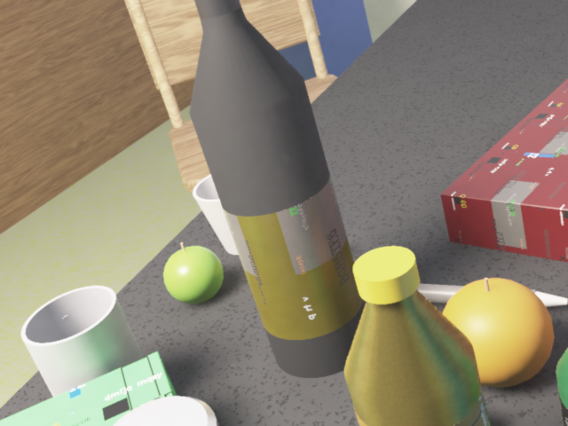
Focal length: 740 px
(1) Depth check: which is nearer the camera, the bottle seen at (x=408, y=352) or the spot at (x=20, y=98)?
Solution: the bottle seen at (x=408, y=352)
(2) Check which of the spot at (x=428, y=338) and the spot at (x=458, y=286) is farther from the camera.
Solution: the spot at (x=458, y=286)
(3) I'd like the distance from the camera to the spot at (x=45, y=392). (Unit: cm)
Solution: 69.6 cm
(4) Depth reading at the spot at (x=26, y=243) (cm)?
Solution: 265.8 cm
(5) distance from the bottle seen at (x=408, y=352) to the spot at (x=508, y=197) (cm)?
Solution: 35.7 cm
(6) Depth of the spot at (x=508, y=197) from the viewer (cm)?
Solution: 66.9 cm
